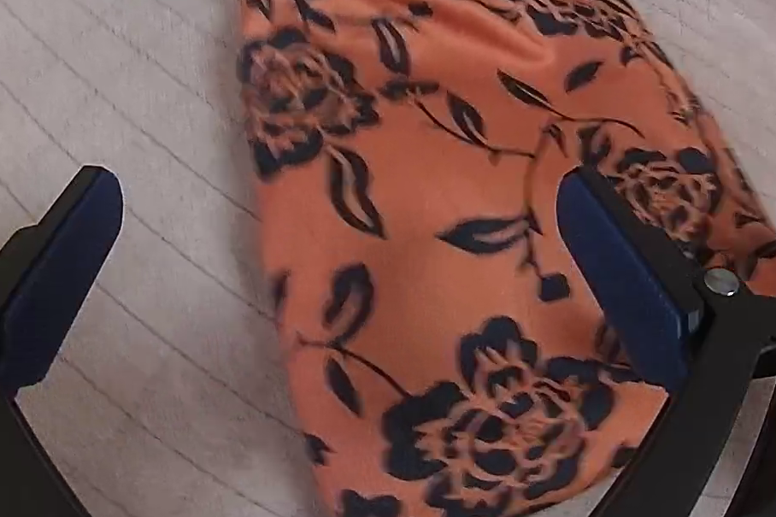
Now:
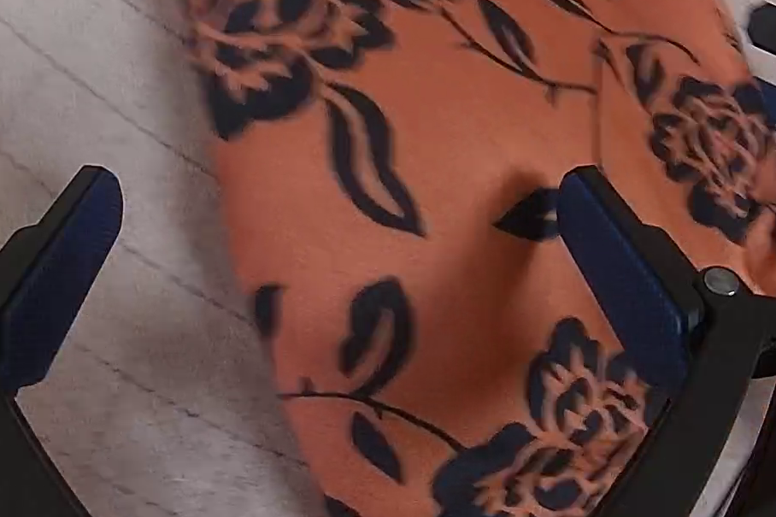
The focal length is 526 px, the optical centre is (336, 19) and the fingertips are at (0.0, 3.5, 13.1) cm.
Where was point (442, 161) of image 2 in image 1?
[403, 195]
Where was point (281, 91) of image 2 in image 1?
[301, 149]
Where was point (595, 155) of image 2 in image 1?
[526, 199]
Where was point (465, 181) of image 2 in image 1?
[419, 208]
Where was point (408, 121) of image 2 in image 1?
[383, 170]
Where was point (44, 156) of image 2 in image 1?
[139, 198]
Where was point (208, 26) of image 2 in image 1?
[258, 111]
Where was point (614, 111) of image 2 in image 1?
[550, 171]
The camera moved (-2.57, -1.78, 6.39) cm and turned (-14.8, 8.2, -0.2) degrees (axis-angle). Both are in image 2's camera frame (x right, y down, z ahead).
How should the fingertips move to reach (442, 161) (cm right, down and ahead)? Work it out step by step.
Match in image 1: (403, 195)
Lens distortion: small
With the camera's turn undone = (403, 195) rotated by (14.8, -8.2, 0.2) degrees = (325, 52)
Parallax in x = 325 − 442 = -117 px
Pixels from centre = 325 − 336 = -11 px
Depth = (focal length × move right − pixels from centre × move ahead) ÷ parallax = (526 × (-2.57) − (-11) × 6.39) ÷ (-117) = (-1351.82 − (-70.29)) ÷ (-117) = -1281.53 ÷ (-117) = 11.0 cm
Right of the camera ≈ 2.3 cm
Down from the camera ≈ 3.1 cm
From the fingertips = (right, down, depth) − fingertips = (2.3, 3.1, 11.0) − (0.0, 3.5, 13.1) = (2.3, -0.4, -2.1) cm
Between the fingers? maybe
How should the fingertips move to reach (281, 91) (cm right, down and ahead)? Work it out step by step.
Match in image 1: (301, 149)
Lens distortion: small
With the camera's turn undone = (301, 149) rotated by (14.8, -8.2, 0.2) degrees = (226, 11)
Parallax in y = 11 − 91 = -80 px
Pixels from centre = 11 − 19 = -8 px
Depth = (focal length × move down − pixels from centre × move ahead) ÷ parallax = (526 × (-1.78) − (-8) × 6.39) ÷ (-80) = (-936.28 − (-51.12)) ÷ (-80) = -885.16 ÷ (-80) = 11.1 cm
Right of the camera = (x − centre x) × depth ÷ focal length = (281 − 336) × 11.1 ÷ 526 = -1.2 cm
Down from the camera = (y − centre y) × depth ÷ focal length = (91 − 19) × 11.1 ÷ 526 = 1.5 cm
From the fingertips = (right, down, depth) − fingertips = (-1.2, 1.5, 11.1) − (0.0, 3.5, 13.1) = (-1.2, -2.0, -2.0) cm
Between the fingers? no
